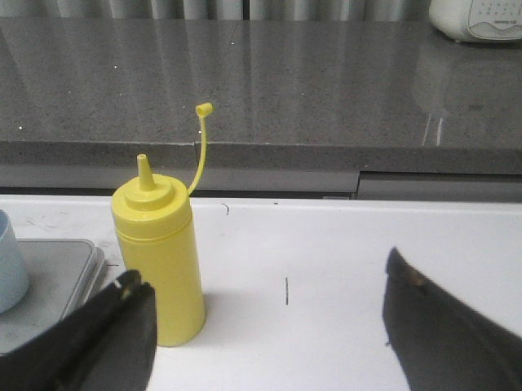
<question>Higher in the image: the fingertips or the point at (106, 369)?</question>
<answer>the fingertips</answer>
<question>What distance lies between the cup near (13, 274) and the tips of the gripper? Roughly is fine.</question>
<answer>34 cm</answer>
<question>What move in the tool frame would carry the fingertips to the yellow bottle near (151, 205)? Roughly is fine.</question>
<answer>left: 9 cm, down: 5 cm, forward: 18 cm</answer>
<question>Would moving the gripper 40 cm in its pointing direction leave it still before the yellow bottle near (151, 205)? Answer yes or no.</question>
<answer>no</answer>
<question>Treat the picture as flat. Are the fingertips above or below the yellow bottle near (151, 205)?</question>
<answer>below</answer>
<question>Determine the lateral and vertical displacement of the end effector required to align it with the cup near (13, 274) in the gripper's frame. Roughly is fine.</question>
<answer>left: 22 cm, down: 13 cm</answer>
